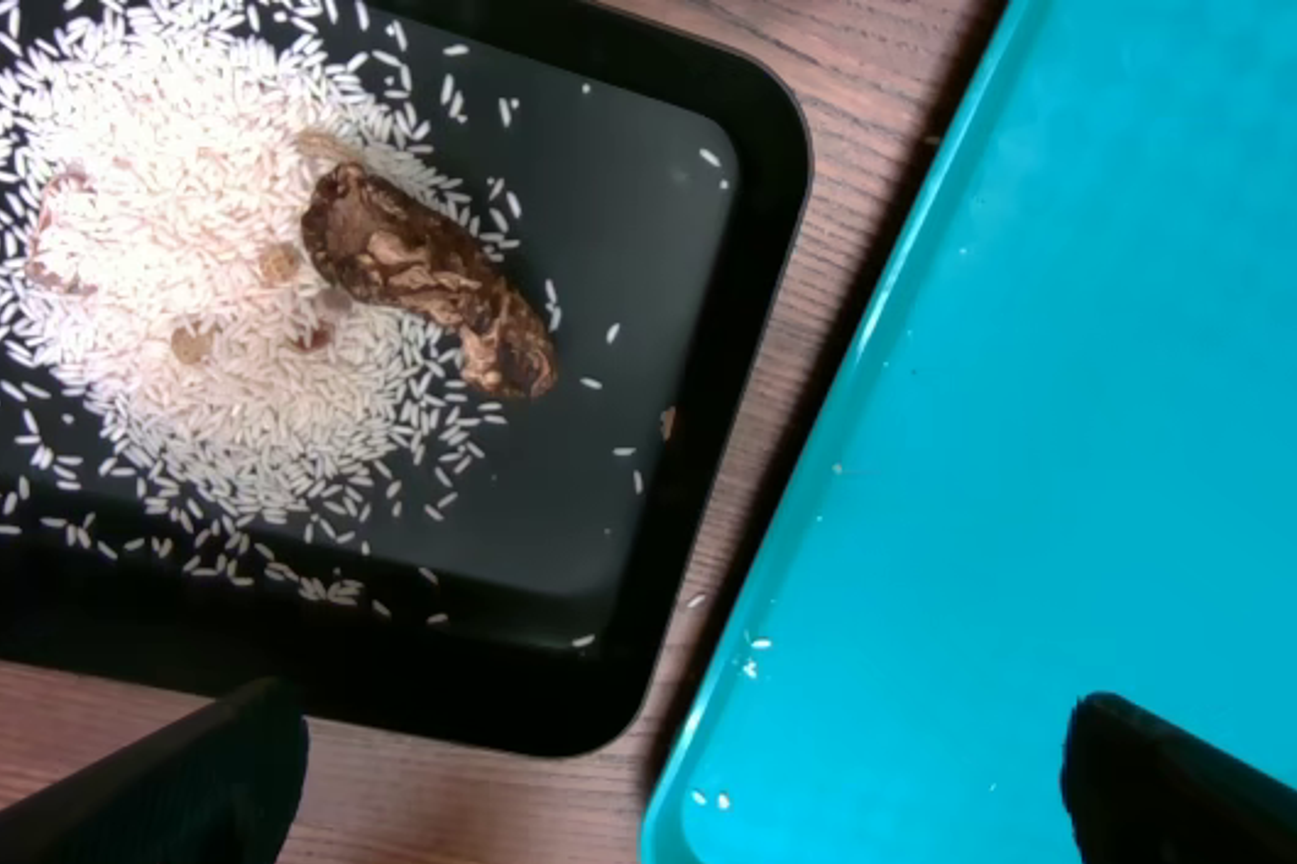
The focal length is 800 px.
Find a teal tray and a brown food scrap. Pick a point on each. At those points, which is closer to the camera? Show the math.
Teal tray: at (1129, 498), depth ≈ 25.5 cm
Brown food scrap: at (387, 248), depth ≈ 18.8 cm
Compare the depths: 18.8 < 25.5
Closer to the camera: brown food scrap
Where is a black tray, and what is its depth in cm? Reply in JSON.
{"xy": [556, 576], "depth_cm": 24.5}
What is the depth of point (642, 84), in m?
0.203
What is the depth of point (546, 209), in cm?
21.2
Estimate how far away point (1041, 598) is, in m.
0.263
